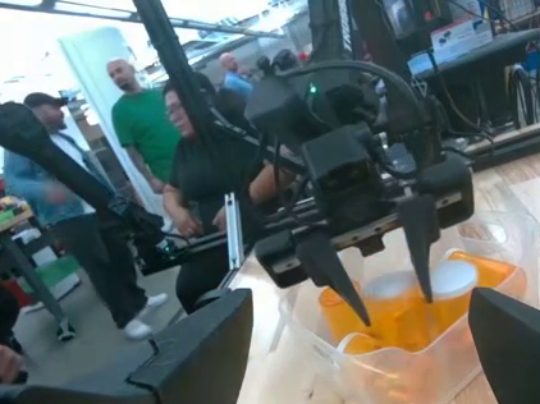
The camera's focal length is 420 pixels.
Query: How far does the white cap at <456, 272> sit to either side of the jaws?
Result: Right: 0.089 m.
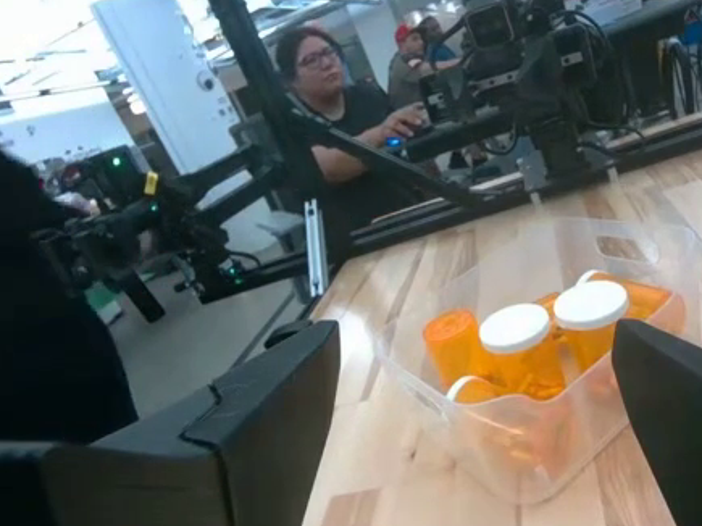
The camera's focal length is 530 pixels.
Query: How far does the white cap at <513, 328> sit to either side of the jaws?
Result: Right: 0.040 m.
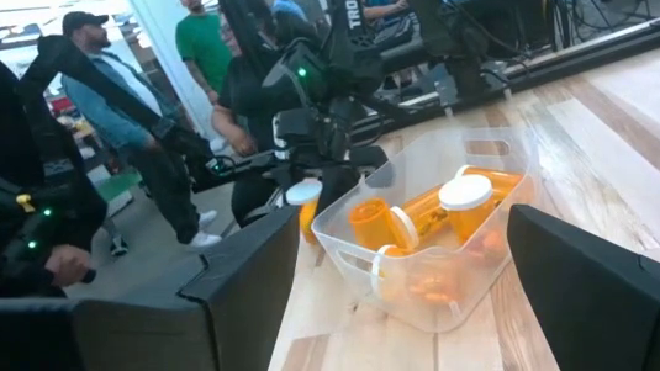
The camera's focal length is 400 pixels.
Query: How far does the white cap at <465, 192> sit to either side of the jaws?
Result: Right: 0.075 m.
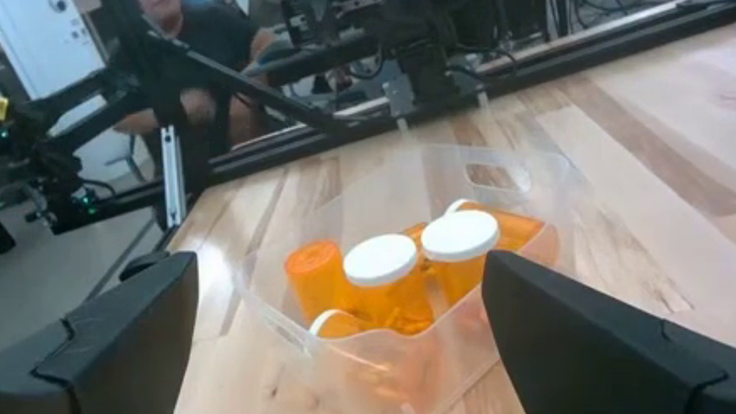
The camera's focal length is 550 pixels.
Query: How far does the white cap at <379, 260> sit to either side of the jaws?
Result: Right: 0.040 m.
